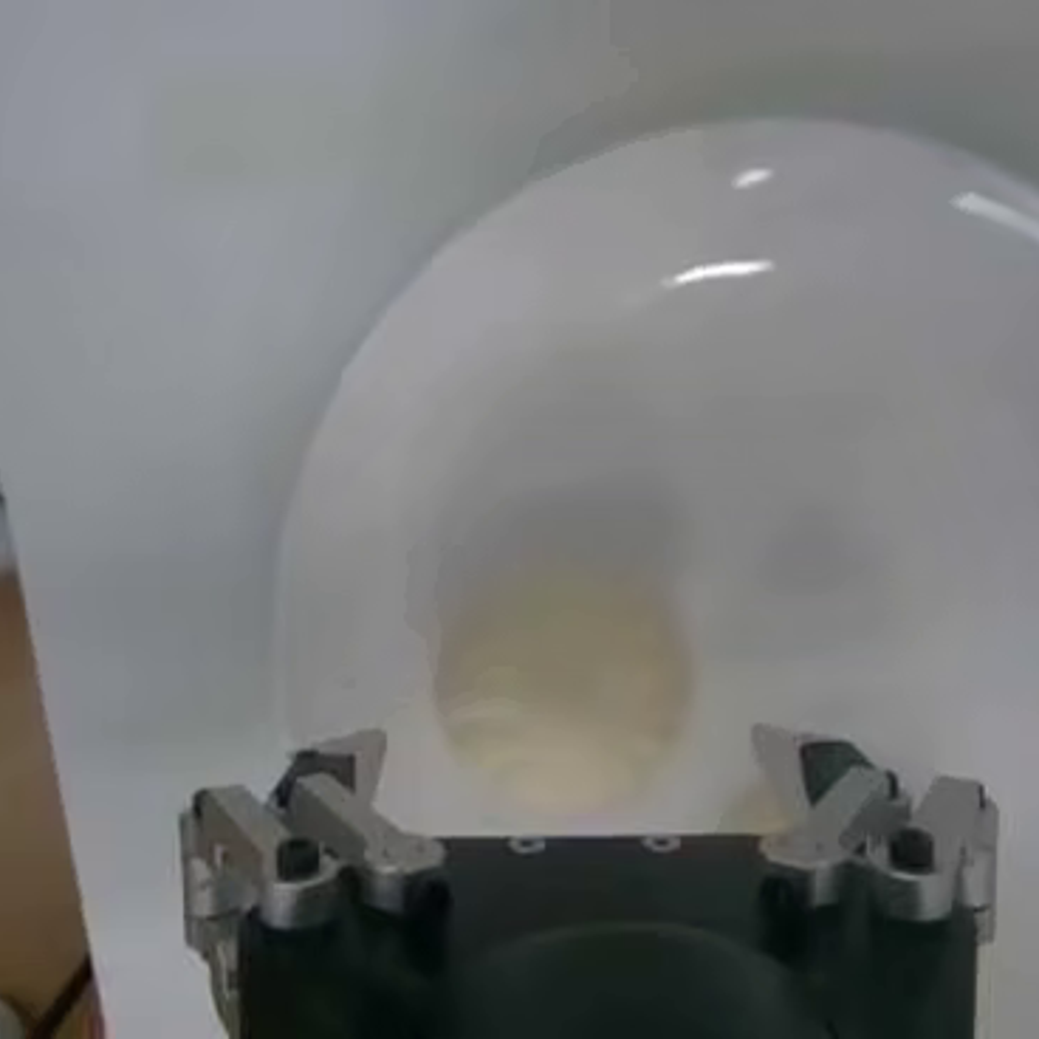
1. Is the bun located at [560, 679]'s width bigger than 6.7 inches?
No
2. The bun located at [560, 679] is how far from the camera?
Around 12.2 inches
